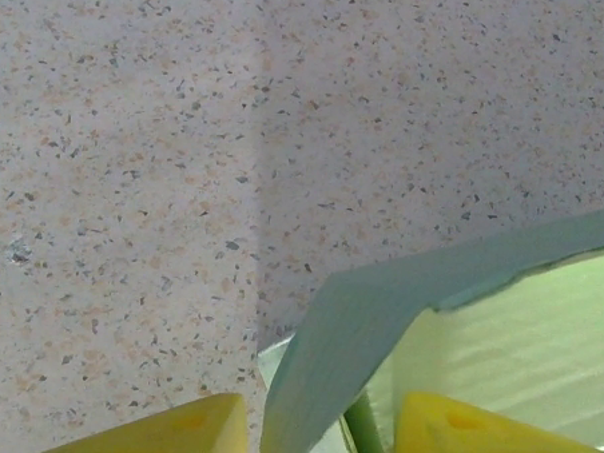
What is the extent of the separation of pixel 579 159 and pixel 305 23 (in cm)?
13.9

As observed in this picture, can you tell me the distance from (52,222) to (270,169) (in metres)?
0.081

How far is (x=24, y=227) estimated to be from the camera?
18.3 centimetres

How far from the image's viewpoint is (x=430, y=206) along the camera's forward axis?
0.214 meters

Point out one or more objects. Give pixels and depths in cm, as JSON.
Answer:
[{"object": "box", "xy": [584, 325], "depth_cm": 10.7}]

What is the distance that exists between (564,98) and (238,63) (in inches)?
6.04

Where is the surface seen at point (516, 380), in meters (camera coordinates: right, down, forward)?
(0.043, 0.031, 0.102)

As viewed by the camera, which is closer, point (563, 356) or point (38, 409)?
point (563, 356)

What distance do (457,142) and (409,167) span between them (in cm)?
2.7

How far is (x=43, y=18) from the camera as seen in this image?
0.205 meters

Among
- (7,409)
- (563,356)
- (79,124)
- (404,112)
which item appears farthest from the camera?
(404,112)

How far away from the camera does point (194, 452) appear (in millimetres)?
69

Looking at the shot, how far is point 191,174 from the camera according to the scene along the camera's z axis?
0.653 feet

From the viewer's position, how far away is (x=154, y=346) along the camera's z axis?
0.180 m

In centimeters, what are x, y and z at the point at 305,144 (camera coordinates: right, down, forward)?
(0.1, -3.3, 21.1)

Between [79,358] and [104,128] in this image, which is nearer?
[79,358]

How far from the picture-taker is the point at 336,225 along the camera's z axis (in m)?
0.204

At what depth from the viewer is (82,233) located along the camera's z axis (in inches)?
7.32
